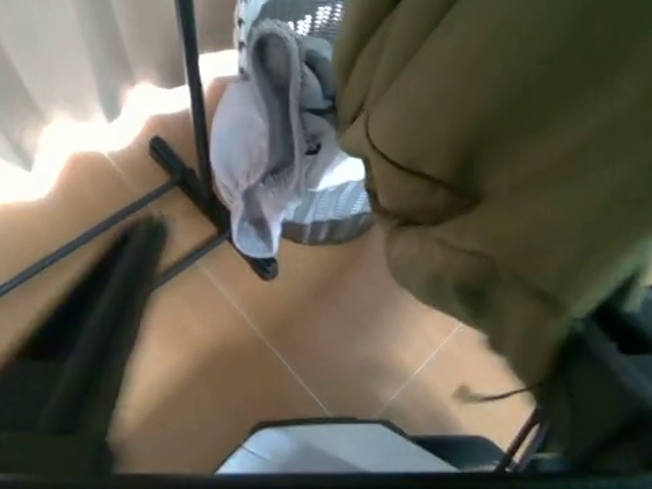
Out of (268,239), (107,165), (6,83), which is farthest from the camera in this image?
(107,165)

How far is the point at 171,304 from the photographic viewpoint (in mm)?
764

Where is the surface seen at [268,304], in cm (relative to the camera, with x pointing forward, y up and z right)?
(80.2, -11.0, -10.8)

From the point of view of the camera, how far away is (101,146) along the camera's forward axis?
2.872 feet

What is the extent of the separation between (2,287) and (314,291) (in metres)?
0.55

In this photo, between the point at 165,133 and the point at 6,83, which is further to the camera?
the point at 165,133

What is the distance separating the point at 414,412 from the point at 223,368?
0.34 metres

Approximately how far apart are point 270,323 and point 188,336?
5.79 inches

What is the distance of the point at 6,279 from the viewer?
0.73 metres

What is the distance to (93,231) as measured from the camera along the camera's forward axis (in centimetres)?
78.7

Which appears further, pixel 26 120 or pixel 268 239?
pixel 26 120

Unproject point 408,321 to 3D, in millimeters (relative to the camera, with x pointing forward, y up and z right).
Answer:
(856, -146, 154)

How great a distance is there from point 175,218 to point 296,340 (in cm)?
33.3

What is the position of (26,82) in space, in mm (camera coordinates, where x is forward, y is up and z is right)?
(699, 276, -509)

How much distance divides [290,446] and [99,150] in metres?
0.72

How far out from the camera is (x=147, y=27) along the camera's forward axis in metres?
0.80

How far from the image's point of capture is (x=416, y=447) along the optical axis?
1.677 ft

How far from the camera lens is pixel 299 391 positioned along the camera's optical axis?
0.75 meters

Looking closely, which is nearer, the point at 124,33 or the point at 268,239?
the point at 268,239

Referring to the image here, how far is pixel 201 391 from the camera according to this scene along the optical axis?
0.72 meters

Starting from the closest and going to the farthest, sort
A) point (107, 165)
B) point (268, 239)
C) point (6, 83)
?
1. point (268, 239)
2. point (6, 83)
3. point (107, 165)

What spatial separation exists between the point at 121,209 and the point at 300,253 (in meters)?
0.36

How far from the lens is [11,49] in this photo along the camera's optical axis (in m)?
0.64
